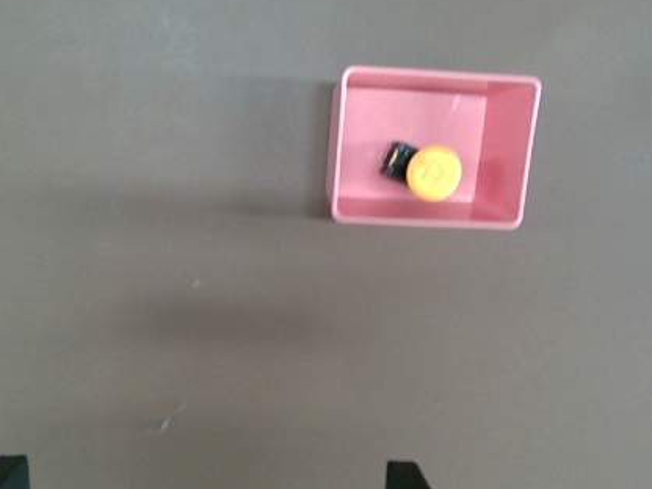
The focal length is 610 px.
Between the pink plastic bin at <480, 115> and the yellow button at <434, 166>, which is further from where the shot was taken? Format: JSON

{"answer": "pink plastic bin"}

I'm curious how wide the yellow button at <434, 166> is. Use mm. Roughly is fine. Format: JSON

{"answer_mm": 38}

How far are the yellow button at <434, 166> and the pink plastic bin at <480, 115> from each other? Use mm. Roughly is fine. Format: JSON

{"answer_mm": 110}

